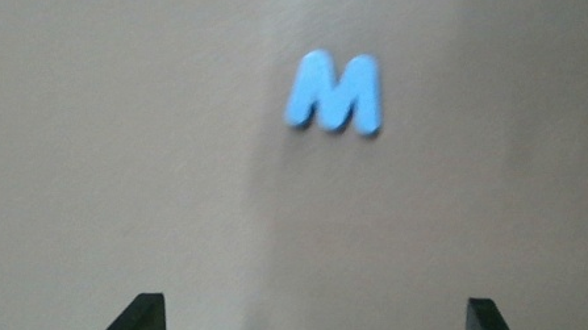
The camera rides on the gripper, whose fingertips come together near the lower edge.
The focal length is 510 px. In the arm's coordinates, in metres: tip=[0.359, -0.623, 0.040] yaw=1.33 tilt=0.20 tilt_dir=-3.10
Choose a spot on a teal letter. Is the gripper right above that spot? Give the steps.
Teal letter: at (316, 92)
Where the gripper would land: (330, 293)
Error right in the picture ≈ -0.004 m
Error up in the picture ≈ 0.083 m
Picture right, in the arm's axes = (cos(yaw), sin(yaw)) = (cos(1.33), sin(1.33)) = (0.238, 0.971)
Picture up, in the arm's axes = (-sin(yaw), cos(yaw)) = (-0.971, 0.238)
Move = error right × picture right + error up × picture up = -0.004 × (0.238, 0.971) + 0.083 × (-0.971, 0.238) = (-0.082, 0.016) m
Target = tip + move = (0.359, -0.623) + (-0.082, 0.016) = (0.277, -0.607) m
Length of the move = √((-0.082)² + 0.016²) = 0.084 m
Lined up (within 0.02 m)? 0.084 ≥ 0.02, so no
